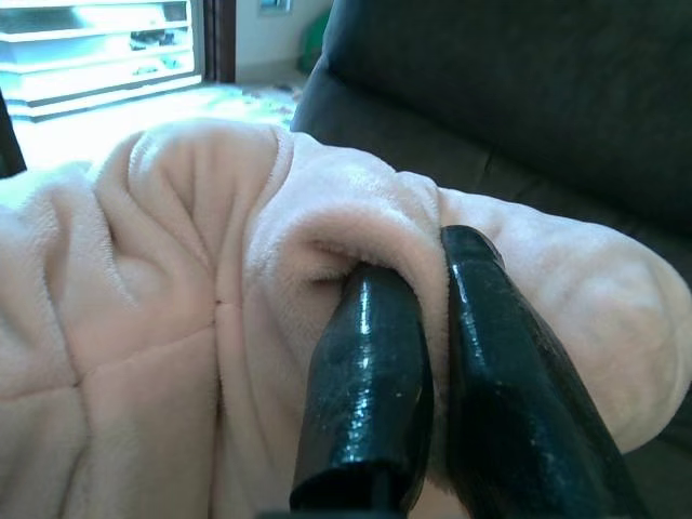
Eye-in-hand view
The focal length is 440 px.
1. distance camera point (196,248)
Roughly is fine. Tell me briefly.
Approximately 4 inches.
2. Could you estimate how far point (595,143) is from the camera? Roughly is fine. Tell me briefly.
It's roughly 16 inches from the lens.
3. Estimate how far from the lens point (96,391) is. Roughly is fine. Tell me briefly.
I'd say 3 inches.
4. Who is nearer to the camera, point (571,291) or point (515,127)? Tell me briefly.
I'd say point (571,291).
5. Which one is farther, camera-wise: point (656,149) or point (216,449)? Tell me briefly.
Point (656,149), it's more distant.
